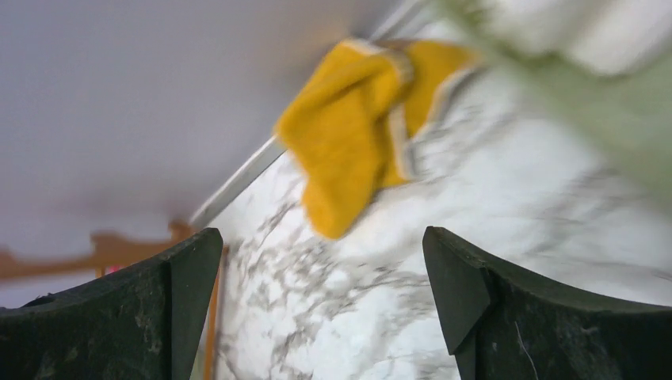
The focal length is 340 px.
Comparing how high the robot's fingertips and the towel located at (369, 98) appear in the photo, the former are lower.
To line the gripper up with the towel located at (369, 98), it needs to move 4 cm to the right.
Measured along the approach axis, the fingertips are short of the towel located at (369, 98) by 20 cm.
